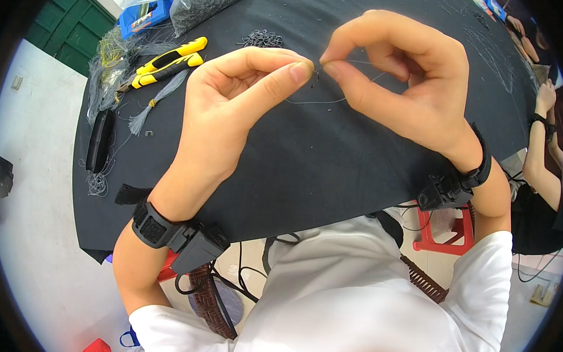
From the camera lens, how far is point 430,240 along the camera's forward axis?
681 millimetres

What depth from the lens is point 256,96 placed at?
0.098m

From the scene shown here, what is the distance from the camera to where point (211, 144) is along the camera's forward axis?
0.106m

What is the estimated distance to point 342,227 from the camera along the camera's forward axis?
31.0 centimetres

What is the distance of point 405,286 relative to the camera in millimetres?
174

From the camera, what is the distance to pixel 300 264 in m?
0.284

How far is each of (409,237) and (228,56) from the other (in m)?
1.127

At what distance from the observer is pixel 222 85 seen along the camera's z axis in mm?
118

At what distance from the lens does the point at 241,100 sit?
0.098 metres

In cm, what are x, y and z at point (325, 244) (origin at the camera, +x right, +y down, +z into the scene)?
(7.1, 11.0, 29.4)

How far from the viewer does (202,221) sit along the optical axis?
186mm

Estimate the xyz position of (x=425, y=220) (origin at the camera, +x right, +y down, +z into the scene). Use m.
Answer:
(0.696, 0.217, 0.726)

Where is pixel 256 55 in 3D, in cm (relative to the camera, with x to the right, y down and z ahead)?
(-1.6, -7.6, 10.4)
